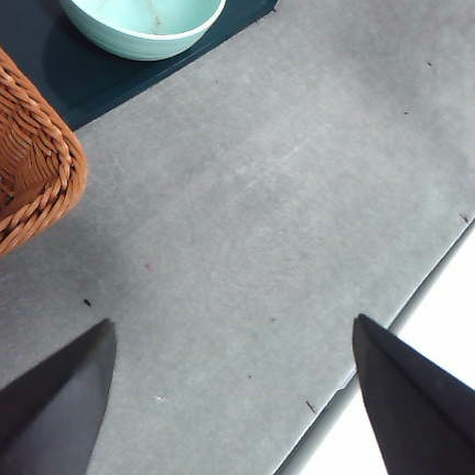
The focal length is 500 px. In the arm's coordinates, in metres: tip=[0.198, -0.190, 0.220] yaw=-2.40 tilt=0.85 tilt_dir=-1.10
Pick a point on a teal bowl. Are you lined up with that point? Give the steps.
Teal bowl: pixel (143, 1)
Spot straight below the gripper: (142, 405)
Gap right in the picture ≈ -0.024 m
Gap up in the picture ≈ 0.293 m
Picture right, in the arm's axes = (cos(yaw), sin(yaw)) = (cos(-2.40), sin(-2.40)) = (-0.737, -0.675)
Picture up, in the arm's axes = (-sin(yaw), cos(yaw)) = (0.675, -0.737)
Move = gap right × picture right + gap up × picture up = -0.024 × (-0.737, -0.675) + 0.293 × (0.675, -0.737) = (0.215, -0.200) m
Target = tip + move = (0.198, -0.190) + (0.215, -0.200) = (0.413, -0.390) m
Distance to move = √(0.215² + (-0.200)²) = 0.294 m
Lined up (within 0.02 m)? 0.294 ≥ 0.02, so no
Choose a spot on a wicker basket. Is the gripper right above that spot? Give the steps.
Wicker basket: pixel (9, 161)
Spot straight below the gripper: (142, 405)
Gap right in the picture ≈ -0.091 m
Gap up in the picture ≈ 0.128 m
Picture right, in the arm's axes = (cos(yaw), sin(yaw)) = (cos(-2.40), sin(-2.40)) = (-0.737, -0.675)
Picture up, in the arm's axes = (-sin(yaw), cos(yaw)) = (0.675, -0.737)
Move = gap right × picture right + gap up × picture up = -0.091 × (-0.737, -0.675) + 0.128 × (0.675, -0.737) = (0.153, -0.033) m
Target = tip + move = (0.198, -0.190) + (0.153, -0.033) = (0.351, -0.223) m
Distance to move = √(0.153² + (-0.033)²) = 0.157 m
Lined up (within 0.02 m)? 0.157 ≥ 0.02, so no
